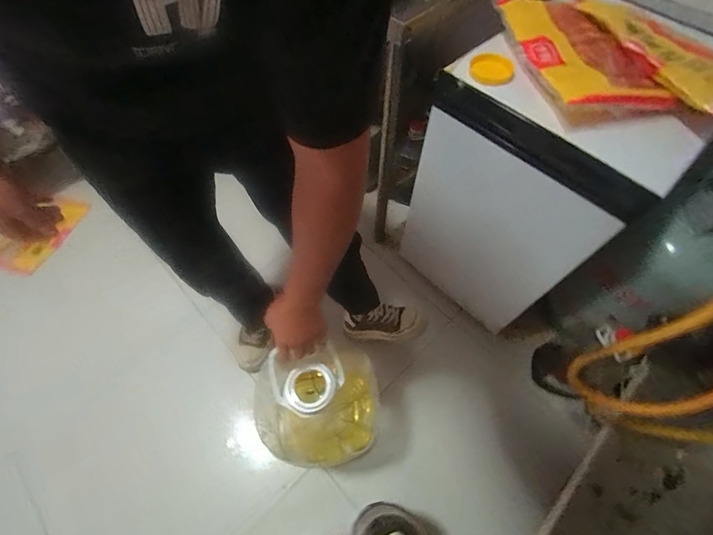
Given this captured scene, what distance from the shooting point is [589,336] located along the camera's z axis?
1.016 m

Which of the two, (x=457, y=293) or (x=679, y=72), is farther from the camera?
(x=457, y=293)

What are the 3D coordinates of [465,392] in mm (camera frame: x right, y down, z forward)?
(372, 429, 1168)

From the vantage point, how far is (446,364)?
123.0 centimetres

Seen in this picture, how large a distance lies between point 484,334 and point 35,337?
1.896 metres

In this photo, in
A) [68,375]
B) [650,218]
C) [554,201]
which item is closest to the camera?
[650,218]

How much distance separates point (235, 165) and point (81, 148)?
24.4cm

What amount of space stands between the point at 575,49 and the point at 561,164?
23.7 centimetres

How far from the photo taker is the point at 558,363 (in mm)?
1051

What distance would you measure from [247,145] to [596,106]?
626 millimetres

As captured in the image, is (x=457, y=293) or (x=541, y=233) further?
(x=457, y=293)

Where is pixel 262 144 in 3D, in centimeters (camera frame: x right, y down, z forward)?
(-17.6, -23.0, 63.8)

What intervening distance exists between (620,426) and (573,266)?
23.71 inches

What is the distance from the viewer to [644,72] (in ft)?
1.991

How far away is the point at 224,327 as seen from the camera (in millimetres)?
1108

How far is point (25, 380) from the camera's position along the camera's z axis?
1.375 meters

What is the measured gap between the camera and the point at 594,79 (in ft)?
1.929

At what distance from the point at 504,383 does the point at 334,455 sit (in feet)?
2.013

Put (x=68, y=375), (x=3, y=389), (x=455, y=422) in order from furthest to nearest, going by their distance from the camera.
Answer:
(x=68, y=375), (x=3, y=389), (x=455, y=422)

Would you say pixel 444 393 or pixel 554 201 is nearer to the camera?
pixel 554 201

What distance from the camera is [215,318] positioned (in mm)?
1123

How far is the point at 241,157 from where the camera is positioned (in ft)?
2.152

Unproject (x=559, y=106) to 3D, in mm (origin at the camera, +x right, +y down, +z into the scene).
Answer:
(346, -275, 582)
